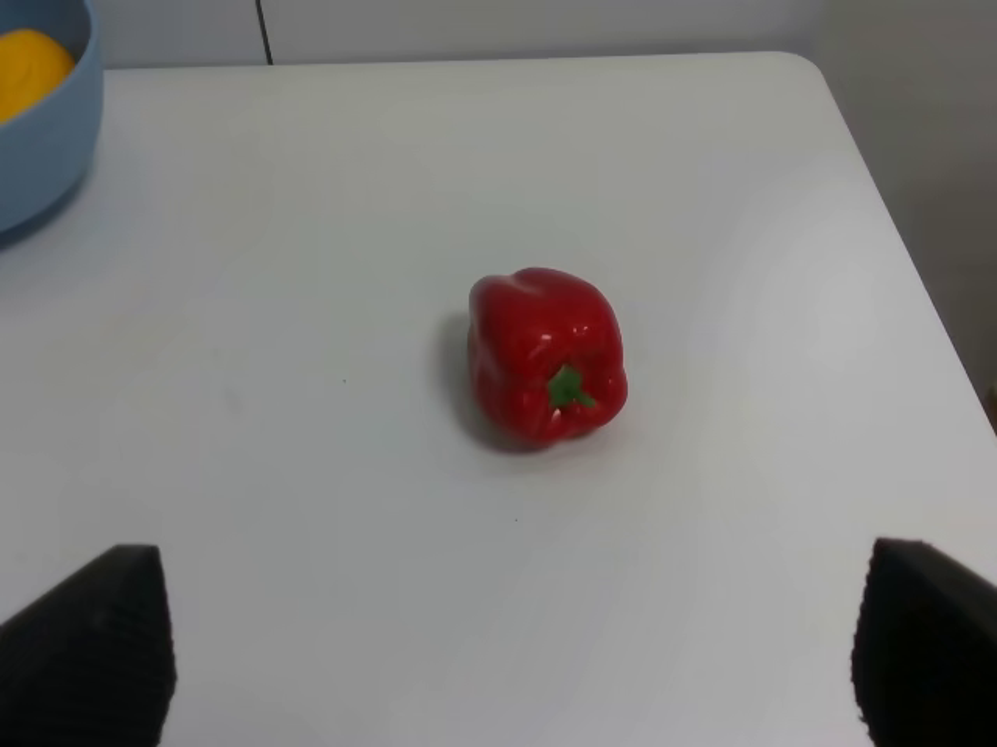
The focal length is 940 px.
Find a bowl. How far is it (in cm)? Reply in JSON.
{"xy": [41, 133], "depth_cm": 47.8}
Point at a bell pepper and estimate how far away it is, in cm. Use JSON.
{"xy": [546, 355], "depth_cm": 41.8}
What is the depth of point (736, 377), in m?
0.490
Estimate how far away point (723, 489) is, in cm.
44.5
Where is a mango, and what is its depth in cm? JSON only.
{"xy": [28, 66], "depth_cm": 52.6}
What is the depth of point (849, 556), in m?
0.421
